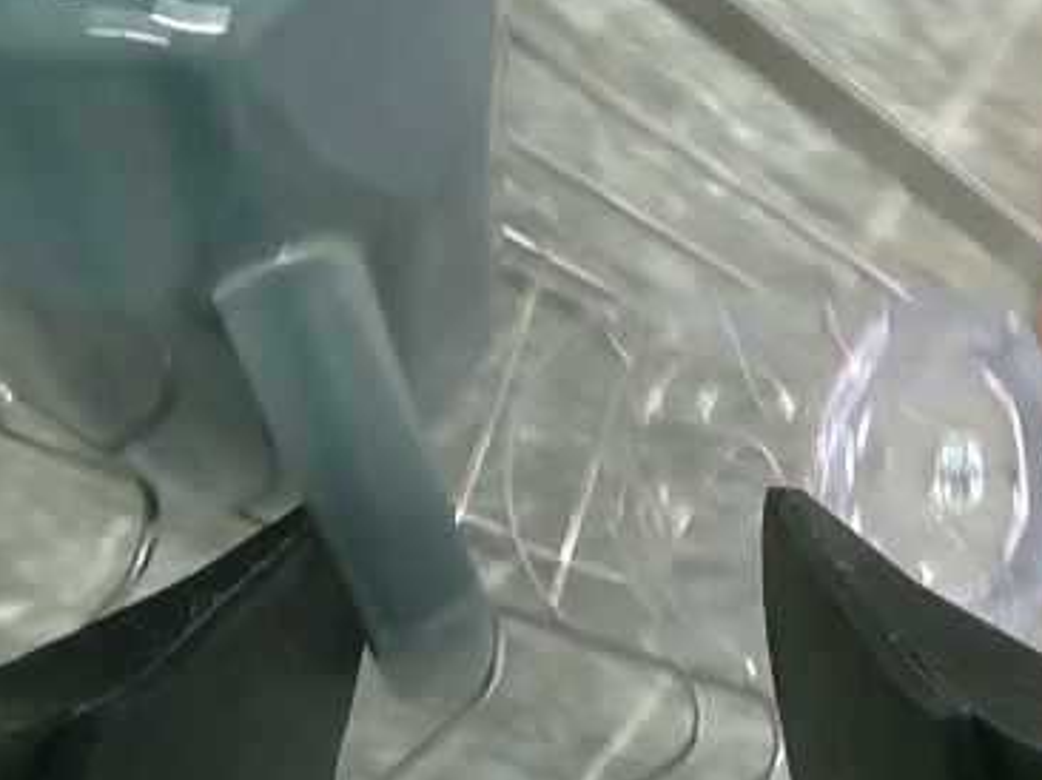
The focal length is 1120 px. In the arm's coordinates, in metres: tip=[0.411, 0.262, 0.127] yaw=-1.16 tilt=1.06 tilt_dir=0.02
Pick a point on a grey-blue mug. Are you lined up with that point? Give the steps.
Grey-blue mug: at (98, 38)
Going straight down, the gripper lands at: (289, 484)
Gap right in the picture ≈ -0.064 m
Gap up in the picture ≈ 0.041 m
Picture right, in the arm's axes = (cos(yaw), sin(yaw)) = (cos(-1.16), sin(-1.16)) = (0.399, -0.917)
Picture up, in the arm's axes = (-sin(yaw), cos(yaw)) = (0.917, 0.399)
Move = gap right × picture right + gap up × picture up = -0.064 × (0.399, -0.917) + 0.041 × (0.917, 0.399) = (0.012, 0.075) m
Goal = tip + move = (0.411, 0.262) + (0.012, 0.075) = (0.423, 0.337) m
Distance to move = √(0.012² + 0.075²) = 0.076 m
Lined up (within 0.02 m)? 0.076 ≥ 0.02, so no
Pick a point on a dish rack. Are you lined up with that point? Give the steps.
Dish rack: at (892, 269)
Going straight down, the gripper lands at: (289, 484)
Gap right in the picture ≈ 0.190 m
Gap up in the picture ≈ 0.065 m
Picture right, in the arm's axes = (cos(yaw), sin(yaw)) = (cos(-1.16), sin(-1.16)) = (0.399, -0.917)
Picture up, in the arm's axes = (-sin(yaw), cos(yaw)) = (0.917, 0.399)
Move = gap right × picture right + gap up × picture up = 0.190 × (0.399, -0.917) + 0.065 × (0.917, 0.399) = (0.135, -0.148) m
Goal = tip + move = (0.411, 0.262) + (0.135, -0.148) = (0.546, 0.114) m
Distance to move = √(0.135² + (-0.148)²) = 0.200 m
Lined up (within 0.02 m)? 0.200 ≥ 0.02, so no
